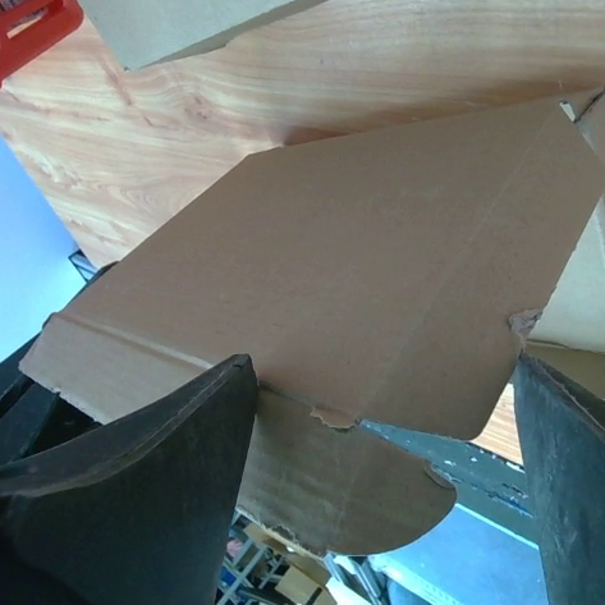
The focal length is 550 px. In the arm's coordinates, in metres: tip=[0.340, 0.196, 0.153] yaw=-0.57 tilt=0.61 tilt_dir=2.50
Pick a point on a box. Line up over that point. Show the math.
Box: at (367, 265)
Where the gripper would land: (361, 361)
Error right in the picture ~ -0.017 m
Error up in the picture ~ 0.004 m
Picture right, in the arm's axes = (cos(yaw), sin(yaw)) = (cos(-0.57), sin(-0.57)) = (0.842, -0.540)
Picture up, in the arm's axes = (-sin(yaw), cos(yaw)) = (0.540, 0.842)
Move = error right * picture right + error up * picture up = -0.017 * (0.842, -0.540) + 0.004 * (0.540, 0.842) = (-0.012, 0.013) m
Target = tip + move = (0.340, 0.196) + (-0.012, 0.013) = (0.328, 0.209) m
Length of the move = sqrt((-0.012)**2 + 0.013**2) = 0.018 m
Lined up to begin with (within 0.02 m)? 0.018 < 0.02, so yes
